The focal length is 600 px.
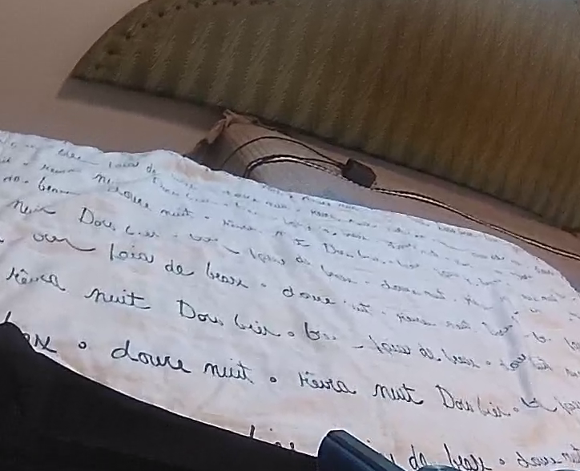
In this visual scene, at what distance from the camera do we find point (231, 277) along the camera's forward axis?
0.497 metres

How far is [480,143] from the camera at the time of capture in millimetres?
1778

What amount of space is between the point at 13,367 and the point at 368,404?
236 mm

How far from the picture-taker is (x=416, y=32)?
157.5cm

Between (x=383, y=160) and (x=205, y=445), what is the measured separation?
59.72 inches

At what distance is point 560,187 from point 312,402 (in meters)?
1.876

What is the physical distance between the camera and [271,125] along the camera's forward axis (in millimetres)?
1557

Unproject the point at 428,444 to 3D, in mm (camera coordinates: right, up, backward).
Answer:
(97, -135, -376)

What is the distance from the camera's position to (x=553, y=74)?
1774mm

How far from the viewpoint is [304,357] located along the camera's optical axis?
42.0 cm

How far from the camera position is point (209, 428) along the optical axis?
0.277 meters

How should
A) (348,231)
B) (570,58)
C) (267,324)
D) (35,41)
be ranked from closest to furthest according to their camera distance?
(267,324)
(348,231)
(35,41)
(570,58)

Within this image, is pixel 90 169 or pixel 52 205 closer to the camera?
pixel 52 205

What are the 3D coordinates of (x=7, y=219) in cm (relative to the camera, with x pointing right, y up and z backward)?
(-22.4, 1.6, -44.0)

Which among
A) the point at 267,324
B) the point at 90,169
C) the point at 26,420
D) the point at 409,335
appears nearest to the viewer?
the point at 26,420

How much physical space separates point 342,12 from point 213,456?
1.421 meters

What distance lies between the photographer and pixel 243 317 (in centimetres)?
44.3

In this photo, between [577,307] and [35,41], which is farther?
[35,41]

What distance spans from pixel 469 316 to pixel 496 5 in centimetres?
132.6

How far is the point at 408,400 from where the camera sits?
419mm

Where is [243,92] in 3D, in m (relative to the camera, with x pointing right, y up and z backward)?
(-0.108, 0.364, -1.491)

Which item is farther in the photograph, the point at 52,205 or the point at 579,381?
the point at 579,381

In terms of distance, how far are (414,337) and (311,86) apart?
112.9 cm
